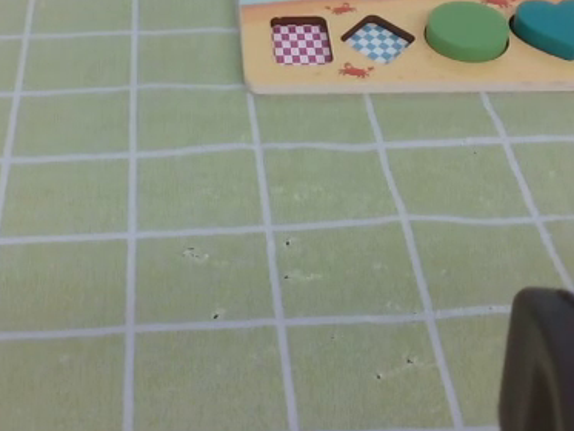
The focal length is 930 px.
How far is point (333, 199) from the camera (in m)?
0.326
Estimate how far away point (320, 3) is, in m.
0.413
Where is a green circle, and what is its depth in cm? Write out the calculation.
Location: (467, 30)
Edge pixels: (425, 32), (508, 32)
Apparent span = 508 − 425 = 83 px
Physical span ≈ 3.3 cm
Distance from the camera = focal length × physical span ÷ apparent span = 930 × 3.3 ÷ 83 = 37.0 cm
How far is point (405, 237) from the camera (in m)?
0.313
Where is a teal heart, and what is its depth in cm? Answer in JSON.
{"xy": [560, 26], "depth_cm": 38.8}
